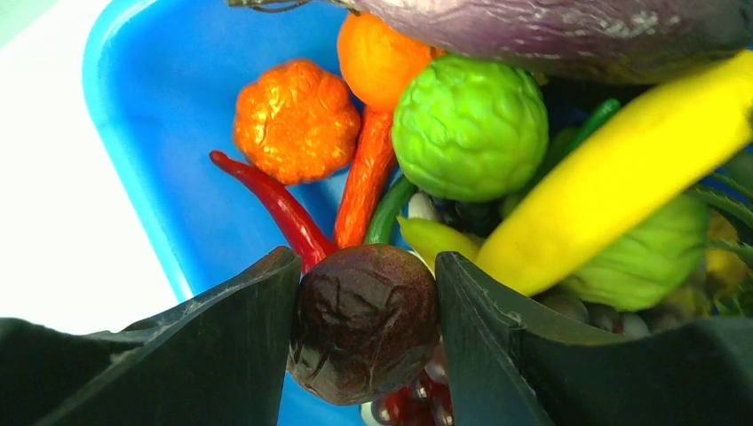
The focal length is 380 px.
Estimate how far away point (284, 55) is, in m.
0.230
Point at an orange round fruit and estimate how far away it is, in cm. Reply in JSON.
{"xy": [383, 57], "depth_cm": 19.3}
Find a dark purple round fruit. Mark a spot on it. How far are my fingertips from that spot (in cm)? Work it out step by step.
Where the fingertips would meet: at (367, 258), depth ≈ 14.9 cm
Dark purple round fruit: at (364, 337), depth ≈ 11.5 cm
Ahead = object depth − fingertip depth = 11.5 − 14.9 = -3.4 cm
Right of the fingertips ≈ 0.0 cm
Down from the fingertips ≈ 2.0 cm
Total distance = √(ahead² + right² + down²) = √((-3.4)² + 0.0² + 2.0²) = 3.9 cm
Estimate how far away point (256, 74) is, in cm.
23.2
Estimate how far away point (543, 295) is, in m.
0.176
